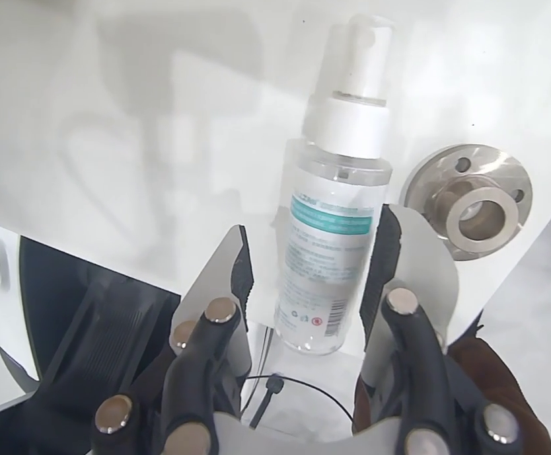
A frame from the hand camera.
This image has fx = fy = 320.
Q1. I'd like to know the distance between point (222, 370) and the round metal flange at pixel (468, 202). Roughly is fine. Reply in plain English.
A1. The estimated distance from the round metal flange at pixel (468, 202) to point (222, 370) is 110 millimeters.

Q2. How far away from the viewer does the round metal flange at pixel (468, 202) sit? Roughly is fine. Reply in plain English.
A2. Seen from the camera, the round metal flange at pixel (468, 202) lies at a depth of 120 millimeters.

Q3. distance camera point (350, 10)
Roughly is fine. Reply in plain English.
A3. Point (350, 10) has a depth from the camera of 123 millimeters.

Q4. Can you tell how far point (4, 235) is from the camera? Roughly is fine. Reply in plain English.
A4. Point (4, 235) lies at roughly 587 millimeters from the camera.

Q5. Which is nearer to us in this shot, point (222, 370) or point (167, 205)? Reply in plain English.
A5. Comparing point (222, 370) with point (167, 205), the nearer to the camera is point (222, 370).

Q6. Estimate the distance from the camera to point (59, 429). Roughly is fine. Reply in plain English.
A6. The scene depth at point (59, 429) is 575 millimeters.

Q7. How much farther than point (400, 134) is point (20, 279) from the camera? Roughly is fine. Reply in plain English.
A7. The distance from the camera to point (20, 279) exceeds that to point (400, 134) by 475 millimeters.

